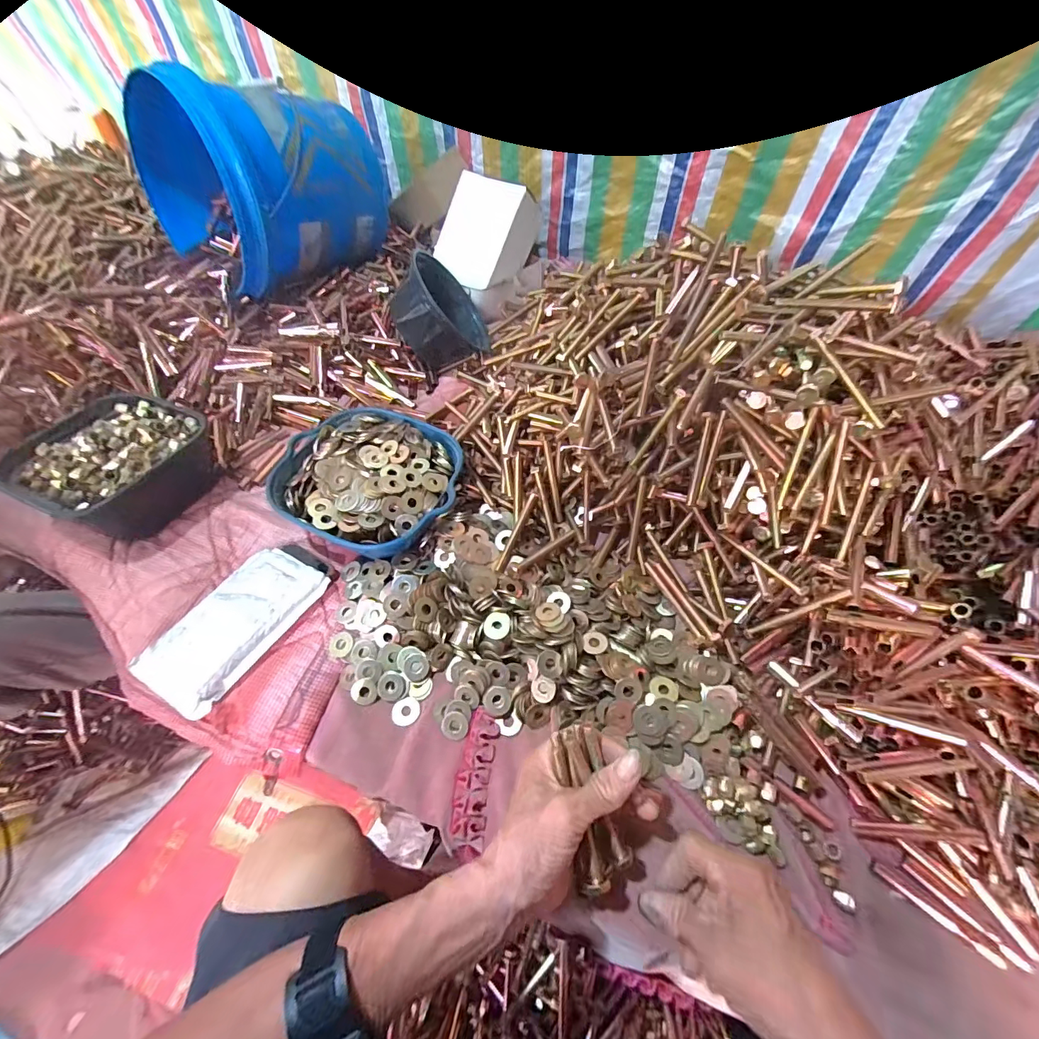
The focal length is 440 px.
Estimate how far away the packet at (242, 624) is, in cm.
44.4
